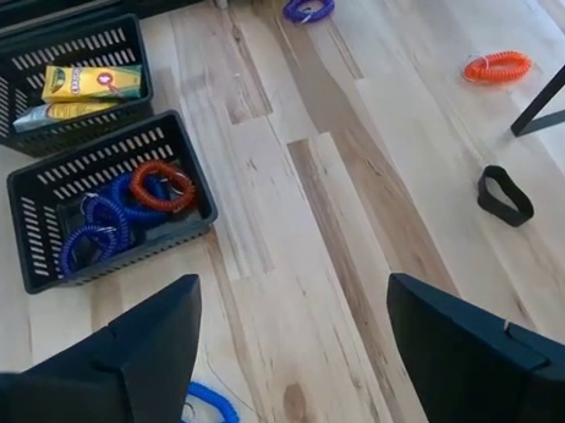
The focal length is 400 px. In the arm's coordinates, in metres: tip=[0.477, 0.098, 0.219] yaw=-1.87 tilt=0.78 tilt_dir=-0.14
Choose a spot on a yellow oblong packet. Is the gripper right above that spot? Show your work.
Yellow oblong packet: at (73, 83)
Going straight down, the gripper lands at: (320, 356)
Gap right in the image ≈ -0.229 m
Gap up in the image ≈ 0.254 m
Image right, in the arm's axes = (cos(yaw), sin(yaw)) = (cos(-1.87), sin(-1.87)) = (-0.295, -0.956)
Image up, in the arm's axes = (-sin(yaw), cos(yaw)) = (0.956, -0.295)
Move = gap right × image right + gap up × image up = -0.229 × (-0.295, -0.956) + 0.254 × (0.956, -0.295) = (0.310, 0.144) m
Target = tip + move = (0.477, 0.098) + (0.310, 0.144) = (0.787, 0.242) m
Length of the move = √(0.310² + 0.144²) = 0.342 m
Lined up (within 0.02 m)? 0.342 ≥ 0.02, so no
